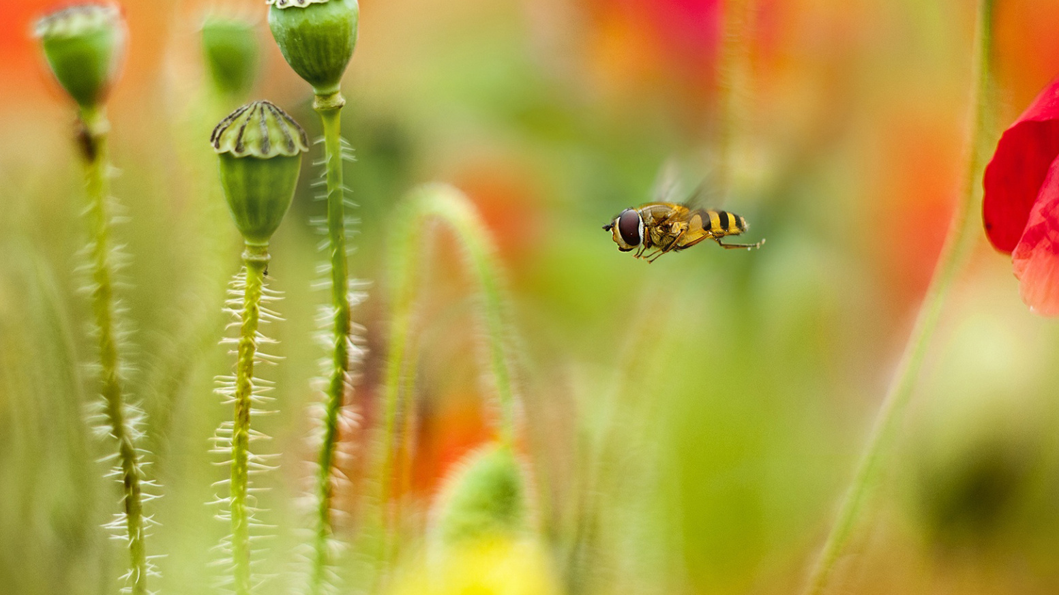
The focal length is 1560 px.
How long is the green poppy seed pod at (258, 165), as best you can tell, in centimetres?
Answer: about 1.2 cm
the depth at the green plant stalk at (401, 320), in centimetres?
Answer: about 16.4 cm
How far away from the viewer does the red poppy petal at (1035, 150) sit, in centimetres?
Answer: about 14.1 cm
